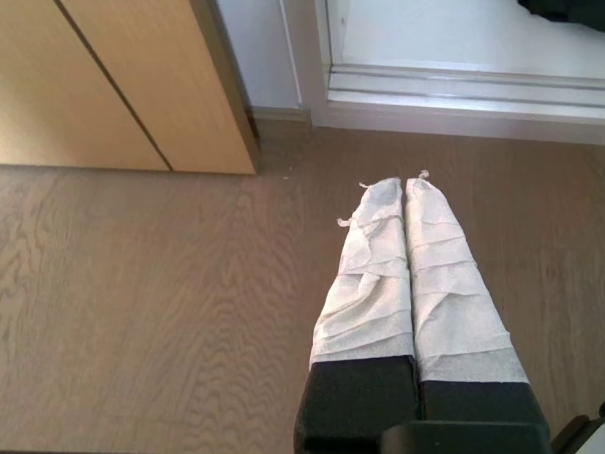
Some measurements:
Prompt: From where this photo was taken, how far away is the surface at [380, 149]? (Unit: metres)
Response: 0.903

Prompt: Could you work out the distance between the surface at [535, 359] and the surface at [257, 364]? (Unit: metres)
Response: 0.429

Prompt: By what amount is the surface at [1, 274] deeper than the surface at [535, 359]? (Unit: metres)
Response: 0.160

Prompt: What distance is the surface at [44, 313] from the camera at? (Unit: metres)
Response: 0.826

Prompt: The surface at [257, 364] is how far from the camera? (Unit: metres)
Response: 0.750

